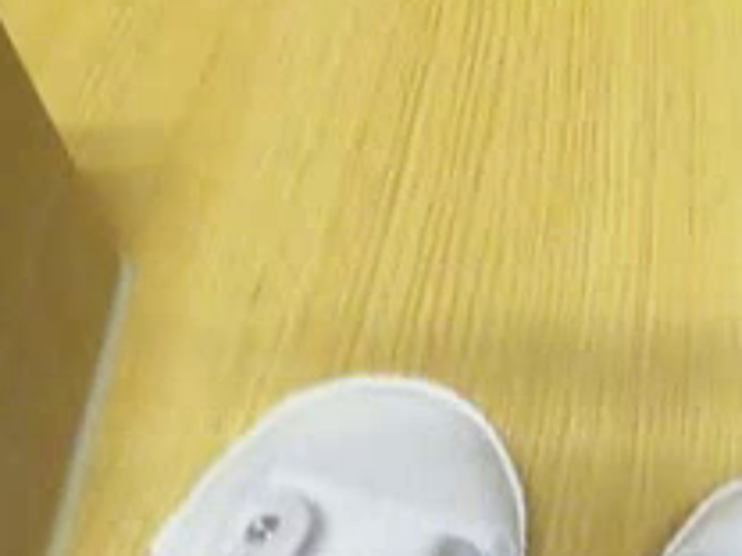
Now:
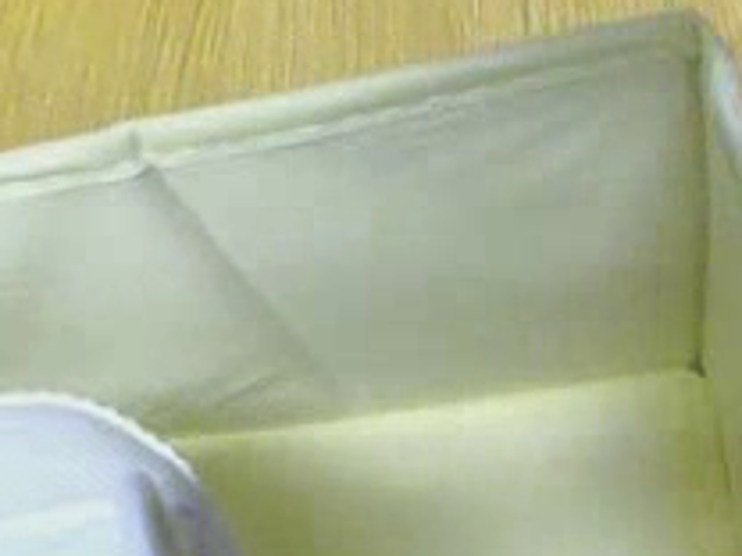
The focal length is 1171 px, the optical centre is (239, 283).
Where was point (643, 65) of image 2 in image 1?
out of view
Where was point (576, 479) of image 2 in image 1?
out of view
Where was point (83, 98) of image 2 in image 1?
out of view
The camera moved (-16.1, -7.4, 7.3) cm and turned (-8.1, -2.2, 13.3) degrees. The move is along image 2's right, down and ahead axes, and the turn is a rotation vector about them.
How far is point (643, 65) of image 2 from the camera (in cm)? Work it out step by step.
Match in image 1: out of view, so can't triangulate
Estimated depth ~ 16.4 cm
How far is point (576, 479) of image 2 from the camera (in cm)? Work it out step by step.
Match in image 1: out of view, so can't triangulate
Estimated depth ~ 29.2 cm
